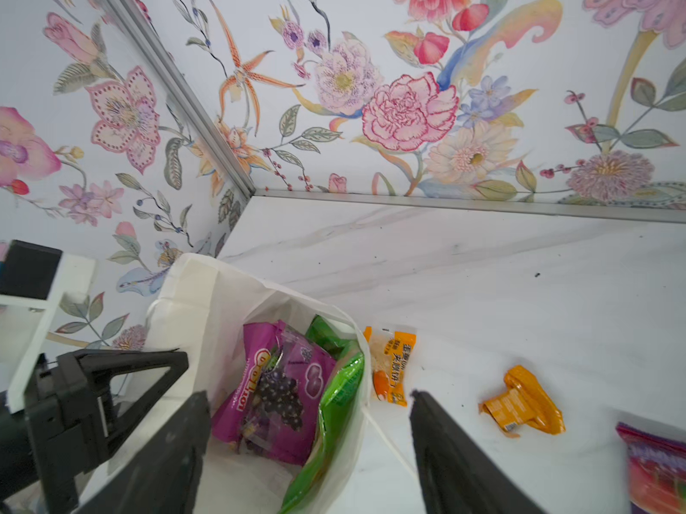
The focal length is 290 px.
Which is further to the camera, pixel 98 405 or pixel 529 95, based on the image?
pixel 529 95

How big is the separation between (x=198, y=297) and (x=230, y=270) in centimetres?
4.1

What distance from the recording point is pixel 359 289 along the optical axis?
0.528 metres

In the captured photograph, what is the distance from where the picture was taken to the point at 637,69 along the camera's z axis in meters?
0.379

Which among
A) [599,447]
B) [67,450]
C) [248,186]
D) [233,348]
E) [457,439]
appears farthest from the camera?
[248,186]

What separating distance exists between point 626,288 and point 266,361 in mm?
474

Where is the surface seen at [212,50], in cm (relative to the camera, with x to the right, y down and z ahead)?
(-24.0, -35.6, 48.7)

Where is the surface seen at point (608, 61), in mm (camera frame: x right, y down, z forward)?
(313, -220, 377)

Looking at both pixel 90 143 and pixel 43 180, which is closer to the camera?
pixel 43 180

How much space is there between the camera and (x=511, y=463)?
14.34 inches

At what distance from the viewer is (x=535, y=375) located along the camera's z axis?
1.324 feet

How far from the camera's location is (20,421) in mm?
152

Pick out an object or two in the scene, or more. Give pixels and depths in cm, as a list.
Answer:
- purple grape pack (280, 391): 31.1 cm

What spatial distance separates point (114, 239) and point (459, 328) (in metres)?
0.624

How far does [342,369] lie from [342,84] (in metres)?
0.422

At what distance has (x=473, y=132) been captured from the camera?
491mm

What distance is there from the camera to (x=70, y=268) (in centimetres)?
17.0

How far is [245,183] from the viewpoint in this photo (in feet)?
2.497
